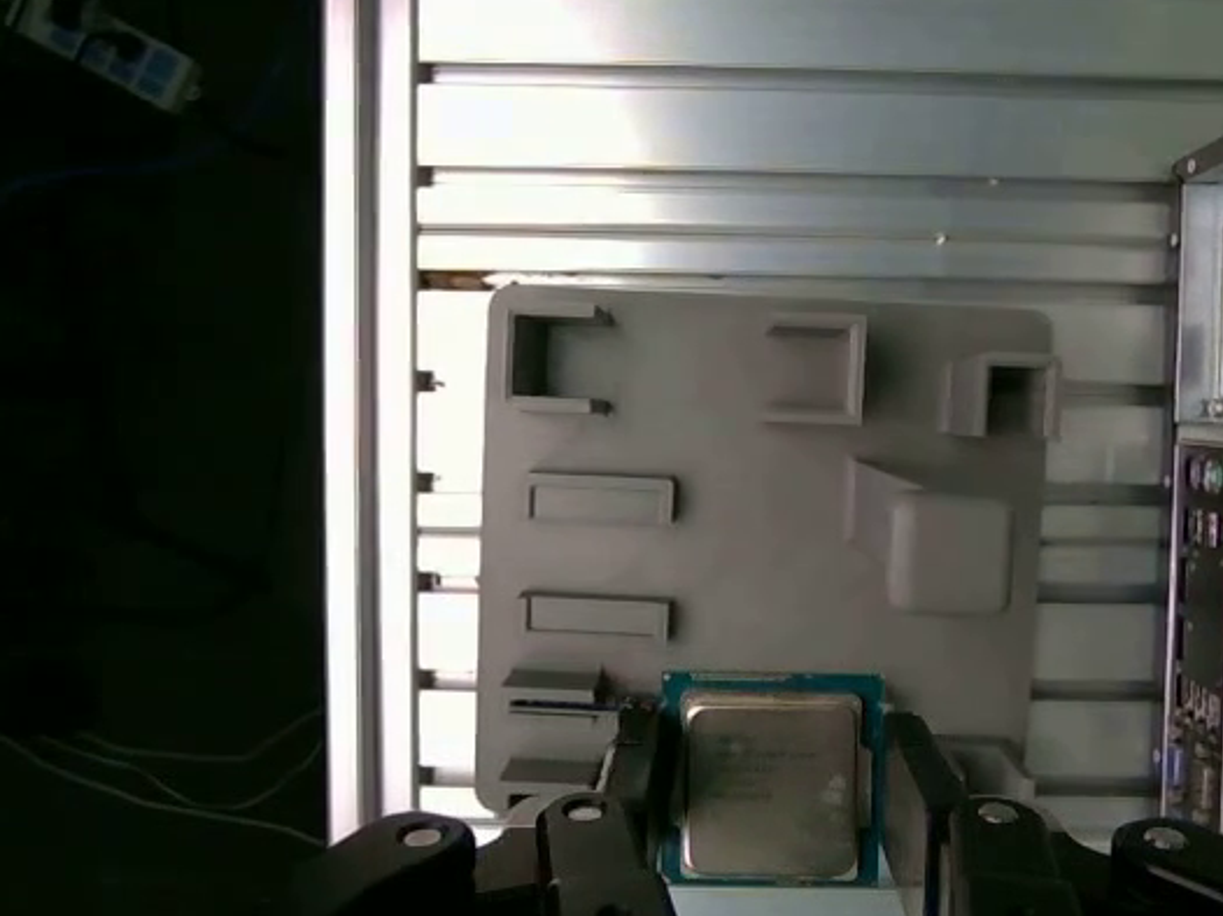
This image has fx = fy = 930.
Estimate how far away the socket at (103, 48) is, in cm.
116.6
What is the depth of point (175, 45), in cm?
116.8
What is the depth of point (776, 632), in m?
0.362
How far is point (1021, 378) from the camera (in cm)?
33.9
